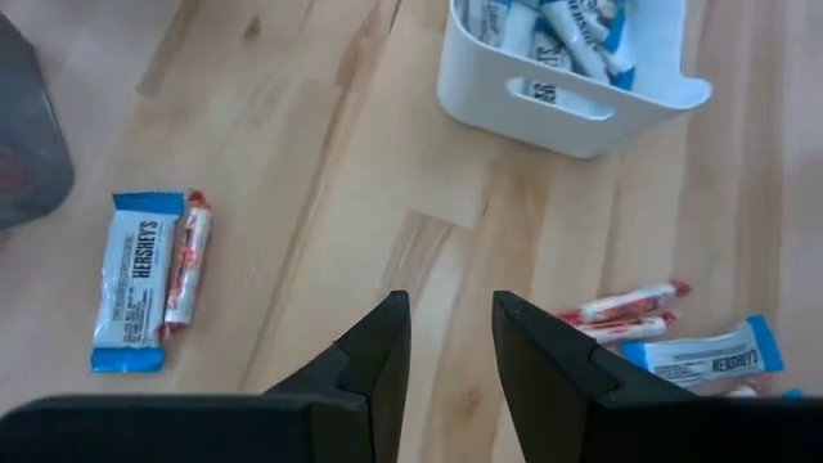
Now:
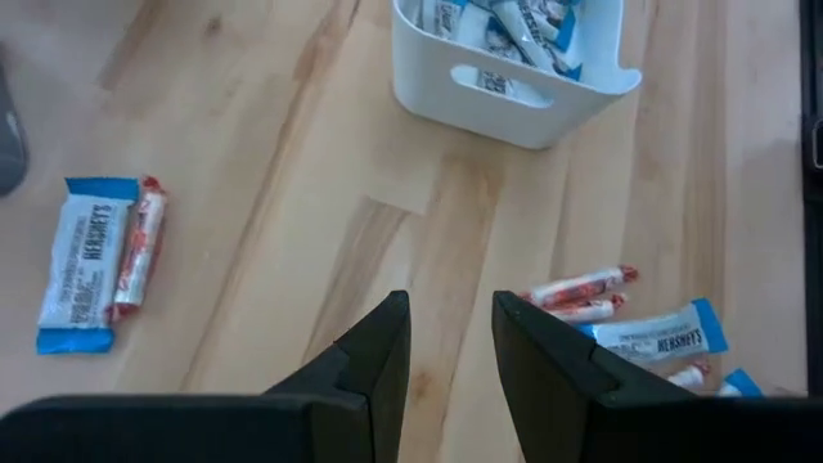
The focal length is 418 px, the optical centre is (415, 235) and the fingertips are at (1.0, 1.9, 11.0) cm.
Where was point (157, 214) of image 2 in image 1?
[203, 229]
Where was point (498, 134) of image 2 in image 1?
[547, 143]
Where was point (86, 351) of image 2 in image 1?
[139, 371]
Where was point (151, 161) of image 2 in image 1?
[195, 172]
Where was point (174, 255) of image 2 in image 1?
[221, 271]
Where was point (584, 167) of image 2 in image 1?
[634, 177]
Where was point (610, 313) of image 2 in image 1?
[662, 331]
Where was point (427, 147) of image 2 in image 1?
[473, 156]
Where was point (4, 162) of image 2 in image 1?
[51, 180]
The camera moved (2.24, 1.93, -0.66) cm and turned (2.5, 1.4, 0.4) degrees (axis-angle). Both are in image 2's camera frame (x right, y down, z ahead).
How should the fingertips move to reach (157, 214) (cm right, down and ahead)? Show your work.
Match in image 1: (203, 229)
Lens distortion: small
With the camera's turn undone = (203, 229) rotated by (-2.5, -1.4, -0.4) degrees = (190, 249)
Parallax in y = 249 - 214 = 35 px
Pixels from centre = 249 - 235 = 14 px
Depth = (focal length * move down - pixels from centre * move ahead) / parallax = (418 * 1.93 - 14 * (-0.66)) / 35 = (806.74 - (-9.24)) / 35 = 815.98 / 35 = 23.3 cm
Right of the camera = (x - centre x) * depth / focal length = (157 - 415) * 23.3 / 418 = -14.4 cm
Down from the camera = (y - centre y) * depth / focal length = (214 - 235) * 23.3 / 418 = -1.2 cm
Offset = (right, down, depth) - fingertips = (-14.4, -1.2, 23.3) - (1.0, 1.9, 11.0) = (-15.4, -3.1, 12.3) cm
If I closed now, would that point be between the fingertips? no
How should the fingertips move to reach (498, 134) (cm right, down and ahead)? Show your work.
Match in image 1: (547, 143)
Lens distortion: small
With the camera's turn undone = (547, 143) rotated by (-2.5, -1.4, -0.4) degrees = (534, 162)
Parallax in x = 534 - 498 = 36 px
Pixels from centre = 534 - 415 = 119 px
Depth = (focal length * move right - pixels from centre * move ahead) / parallax = (418 * 2.24 - 119 * (-0.66)) / 36 = (936.32 - (-78.54)) / 36 = 1014.86 / 36 = 28.2 cm
Right of the camera = (x - centre x) * depth / focal length = (498 - 415) * 28.2 / 418 = 5.6 cm
Down from the camera = (y - centre y) * depth / focal length = (134 - 235) * 28.2 / 418 = -6.8 cm
Offset = (right, down, depth) - fingertips = (5.6, -6.8, 28.2) - (1.0, 1.9, 11.0) = (4.6, -8.7, 17.2) cm
If I closed now, would that point be between the fingertips? no
